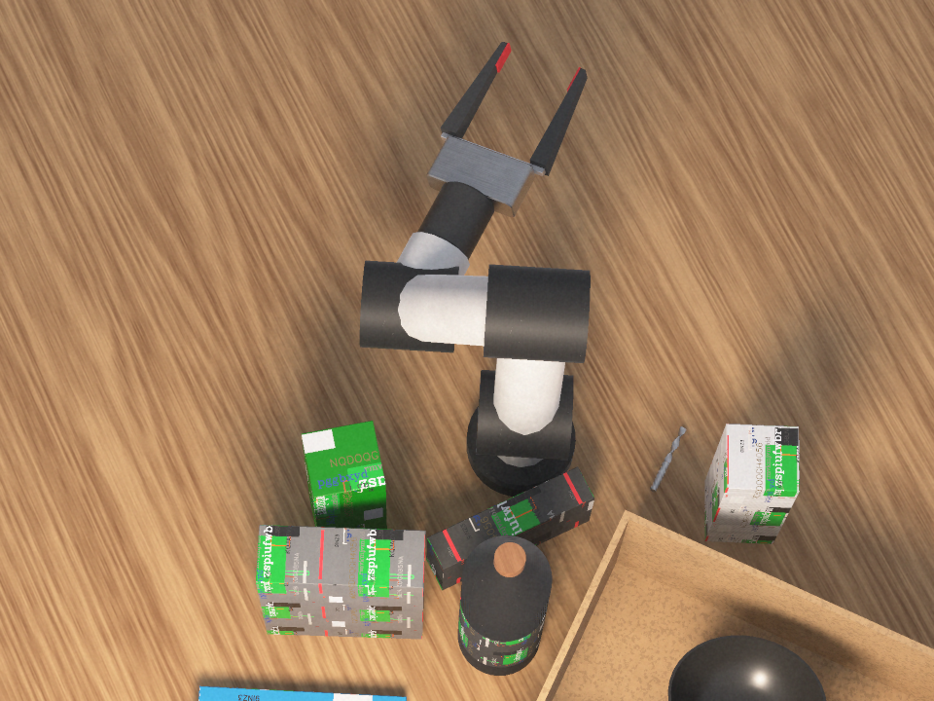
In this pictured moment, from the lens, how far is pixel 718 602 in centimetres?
266.4

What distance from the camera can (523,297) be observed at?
7.810ft

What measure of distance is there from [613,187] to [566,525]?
16.15 inches

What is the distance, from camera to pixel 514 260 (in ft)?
9.26

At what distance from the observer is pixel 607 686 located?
2656 mm

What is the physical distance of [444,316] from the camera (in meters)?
2.49

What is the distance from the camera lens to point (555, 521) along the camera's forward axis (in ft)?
8.69

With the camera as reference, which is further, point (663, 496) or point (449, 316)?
point (663, 496)

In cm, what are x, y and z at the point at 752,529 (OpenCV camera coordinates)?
(30.2, 18.9, 266.4)

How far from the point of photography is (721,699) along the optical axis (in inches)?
100.21

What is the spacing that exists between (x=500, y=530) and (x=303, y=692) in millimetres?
265

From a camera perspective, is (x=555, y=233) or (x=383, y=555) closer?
(x=383, y=555)

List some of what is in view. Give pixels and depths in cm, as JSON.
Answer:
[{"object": "box", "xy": [515, 517], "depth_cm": 262.9}]

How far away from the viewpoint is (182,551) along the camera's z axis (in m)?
2.70

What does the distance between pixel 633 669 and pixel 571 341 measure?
0.45 meters

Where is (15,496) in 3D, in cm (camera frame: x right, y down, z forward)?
(-48.7, 15.7, 271.6)

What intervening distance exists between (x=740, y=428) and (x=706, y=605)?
23.7cm

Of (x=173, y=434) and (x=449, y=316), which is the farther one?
(x=173, y=434)
